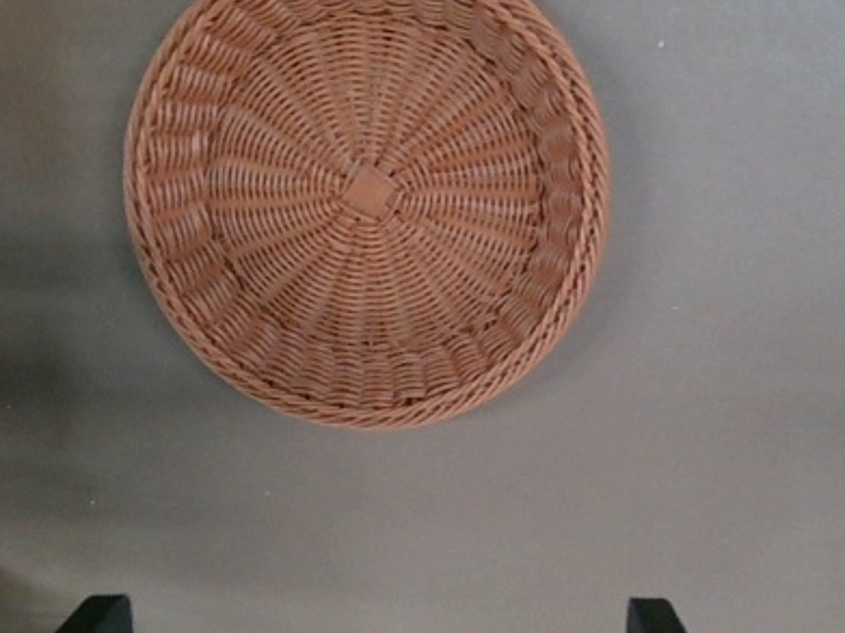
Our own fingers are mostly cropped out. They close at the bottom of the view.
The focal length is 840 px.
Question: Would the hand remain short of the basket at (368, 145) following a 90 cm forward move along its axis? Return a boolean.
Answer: False

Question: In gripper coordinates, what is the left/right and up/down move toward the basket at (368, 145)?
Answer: 3.6 cm left, 11.3 cm up

